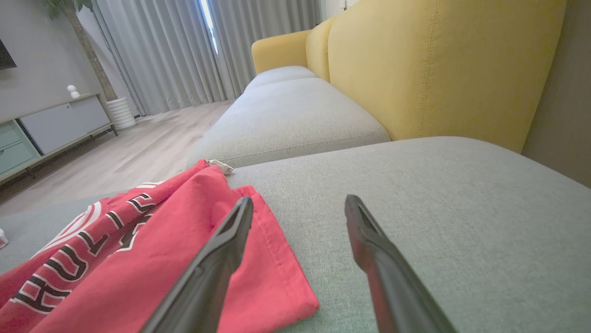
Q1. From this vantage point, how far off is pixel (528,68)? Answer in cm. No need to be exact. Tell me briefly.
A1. Relative to the camera, pixel (528,68) sits at a depth of 44 cm.

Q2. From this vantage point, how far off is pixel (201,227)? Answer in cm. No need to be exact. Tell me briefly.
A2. Relative to the camera, pixel (201,227) sits at a depth of 22 cm.

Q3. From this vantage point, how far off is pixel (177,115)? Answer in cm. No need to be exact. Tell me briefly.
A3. Relative to the camera, pixel (177,115) sits at a depth of 300 cm.

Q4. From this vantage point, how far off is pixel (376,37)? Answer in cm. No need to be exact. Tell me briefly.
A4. Relative to the camera, pixel (376,37) sits at a depth of 63 cm.

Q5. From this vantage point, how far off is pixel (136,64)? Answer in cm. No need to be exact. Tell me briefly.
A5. Relative to the camera, pixel (136,64) sits at a depth of 315 cm.

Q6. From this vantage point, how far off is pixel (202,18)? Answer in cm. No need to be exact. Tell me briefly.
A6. Relative to the camera, pixel (202,18) sits at a depth of 295 cm.

